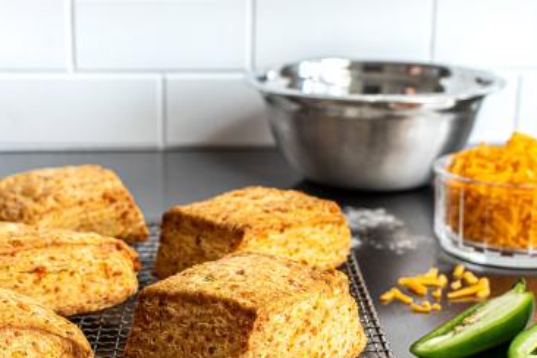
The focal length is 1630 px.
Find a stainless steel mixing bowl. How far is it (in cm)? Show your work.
Position in the image: (371, 118)
Edge pixels: (272, 121), (474, 115)
Span in pixels = √((474 - 272)² + (121 - 115)²) = 202 px
Real span ≈ 13.6 cm
Depth = focal length · real span / span in pixels = 1630 · 13.6 / 202 = 109.7 cm
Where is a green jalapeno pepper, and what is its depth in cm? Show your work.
Position in the image: (479, 327)
Edge pixels: (415, 355), (533, 300)
Span in pixels = √((533 - 415)² + (355 - 300)²) = 130 px
Real span ≈ 6.7 cm
Depth = focal length · real span / span in pixels = 1630 · 6.7 / 130 = 84.0 cm
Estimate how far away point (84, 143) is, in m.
1.228
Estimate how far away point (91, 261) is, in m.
0.900
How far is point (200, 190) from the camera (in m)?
1.125
